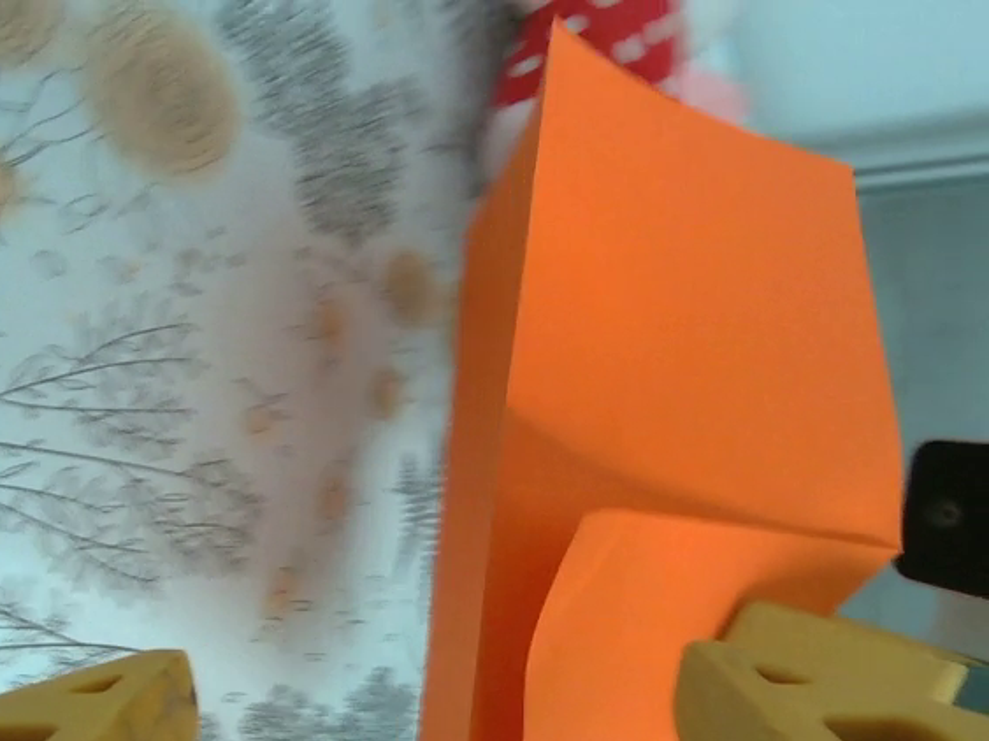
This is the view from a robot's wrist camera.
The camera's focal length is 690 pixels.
Prompt: Find the depth of the bright orange paper sheet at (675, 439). (in mm)
Response: 136 mm

Prompt: How far to the left or right of where the gripper is pointing is the bright orange paper sheet? (in mm)
Response: right: 48 mm

